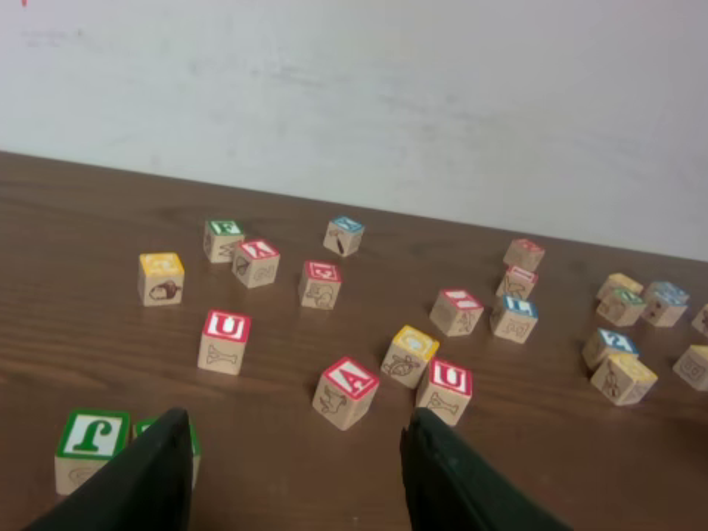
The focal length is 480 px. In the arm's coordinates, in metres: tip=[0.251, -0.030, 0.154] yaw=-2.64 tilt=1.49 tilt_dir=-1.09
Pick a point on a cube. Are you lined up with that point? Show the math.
Cube: pixel (413, 347)
Spot straight below the gripper: below the image
Offset right in the image ≈ 0.124 m
Offset up in the image ≈ 0.211 m
Image right, in the arm's axes = (cos(yaw), sin(yaw)) = (cos(-2.64), sin(-2.64)) = (-0.877, -0.481)
Image up, in the arm's axes = (-sin(yaw), cos(yaw)) = (0.481, -0.877)
Move = offset right × image right + offset up × image up = 0.124 × (-0.877, -0.481) + 0.211 × (0.481, -0.877) = (-0.007, -0.245) m
Goal = tip + move = (0.251, -0.030) + (-0.007, -0.245) = (0.244, -0.275) m
Length of the move = √((-0.007)² + (-0.245)²) = 0.245 m
Lined up (within 0.02 m)? 0.245 ≥ 0.02, so no
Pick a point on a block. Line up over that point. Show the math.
Block: pixel (347, 385)
Spot straight below the gripper: below the image
Offset right in the image ≈ 0.068 m
Offset up in the image ≈ 0.162 m
Image right, in the arm's axes = (cos(yaw), sin(yaw)) = (cos(-2.64), sin(-2.64)) = (-0.877, -0.481)
Image up, in the arm's axes = (-sin(yaw), cos(yaw)) = (0.481, -0.877)
Move = offset right × image right + offset up × image up = 0.068 × (-0.877, -0.481) + 0.162 × (0.481, -0.877) = (0.018, -0.175) m
Goal = tip + move = (0.251, -0.030) + (0.018, -0.175) = (0.269, -0.205) m
Length of the move = √(0.018² + (-0.175)²) = 0.176 m
Lined up before moving (within 0.02 m)? 0.176 ≥ 0.02, so no
